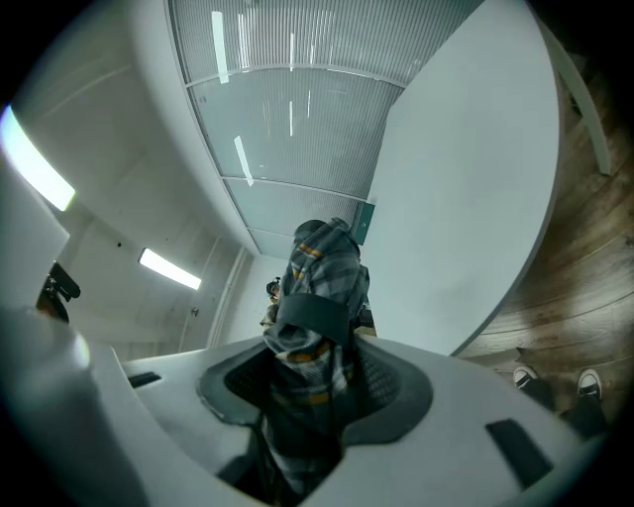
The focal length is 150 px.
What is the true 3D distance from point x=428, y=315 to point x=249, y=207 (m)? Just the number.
2.25
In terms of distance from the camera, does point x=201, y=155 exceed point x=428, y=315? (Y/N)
Y
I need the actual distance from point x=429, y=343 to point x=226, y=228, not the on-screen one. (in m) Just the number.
3.17
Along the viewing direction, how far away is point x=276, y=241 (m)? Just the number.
2.72
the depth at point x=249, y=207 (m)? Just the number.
1.96
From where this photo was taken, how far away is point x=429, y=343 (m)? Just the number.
0.23
